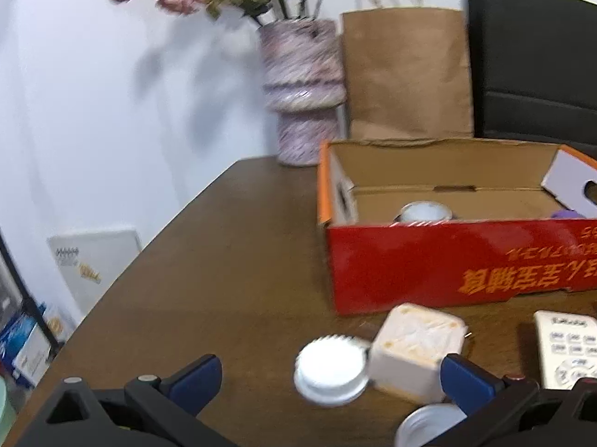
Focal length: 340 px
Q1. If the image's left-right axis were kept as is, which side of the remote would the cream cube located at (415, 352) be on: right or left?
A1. left

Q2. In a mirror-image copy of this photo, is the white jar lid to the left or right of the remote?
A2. right

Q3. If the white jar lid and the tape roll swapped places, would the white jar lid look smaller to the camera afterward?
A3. yes

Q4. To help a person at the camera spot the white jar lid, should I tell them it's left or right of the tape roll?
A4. left

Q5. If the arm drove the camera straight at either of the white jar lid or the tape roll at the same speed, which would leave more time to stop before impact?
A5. the tape roll

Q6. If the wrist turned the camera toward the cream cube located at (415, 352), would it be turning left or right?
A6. right

